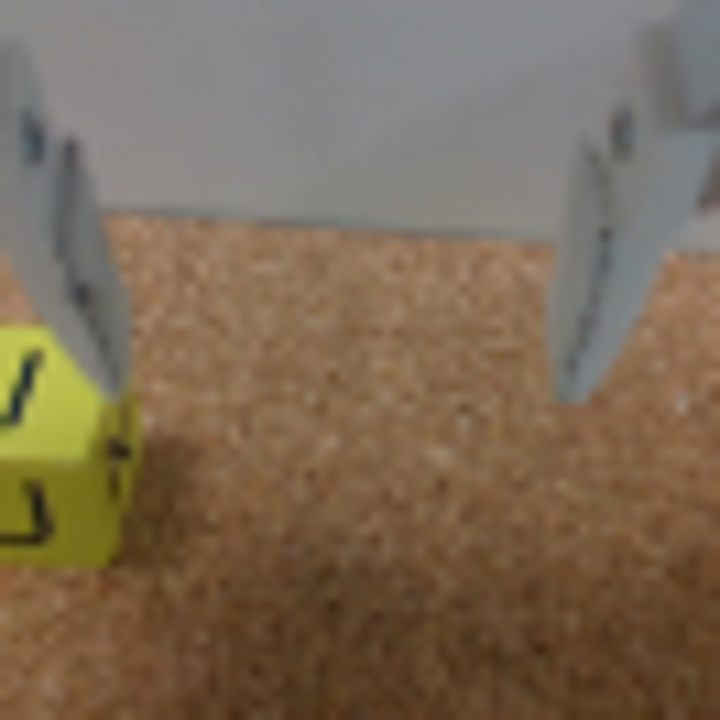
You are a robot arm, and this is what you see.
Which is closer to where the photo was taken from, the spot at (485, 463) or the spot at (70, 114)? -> spot at (485, 463)
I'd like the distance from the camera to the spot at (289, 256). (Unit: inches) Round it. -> 12
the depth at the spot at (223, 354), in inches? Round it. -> 11
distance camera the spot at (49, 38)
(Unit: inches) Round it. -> 11
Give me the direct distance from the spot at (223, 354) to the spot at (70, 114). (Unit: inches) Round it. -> 3
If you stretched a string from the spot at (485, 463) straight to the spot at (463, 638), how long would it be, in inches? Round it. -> 2
